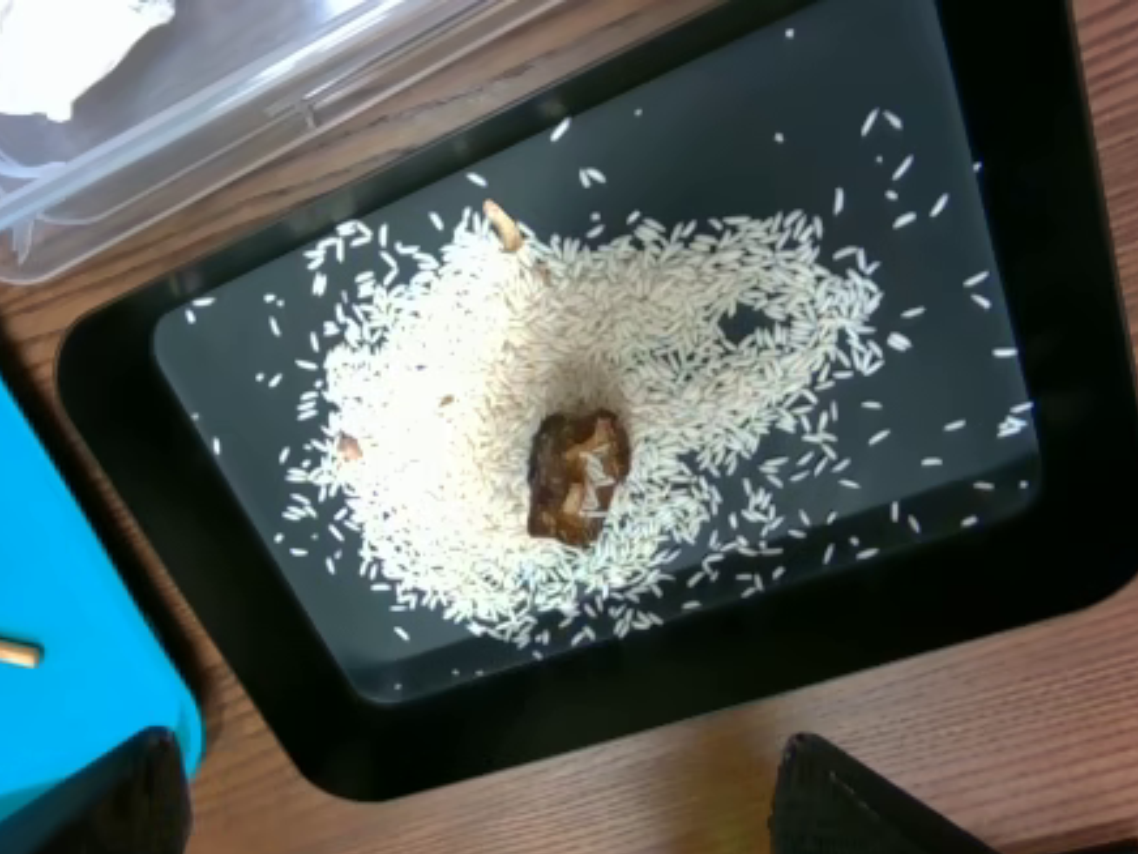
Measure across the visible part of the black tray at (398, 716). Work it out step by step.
Real span: about 27.7 cm
Opposite edges: (137, 518), (1110, 248)
Span in pixels = sqrt((1110 - 137)^2 + (518 - 248)^2) = 1010 px
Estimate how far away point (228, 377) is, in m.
0.278
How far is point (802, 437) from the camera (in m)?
0.265
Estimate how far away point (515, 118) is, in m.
0.237
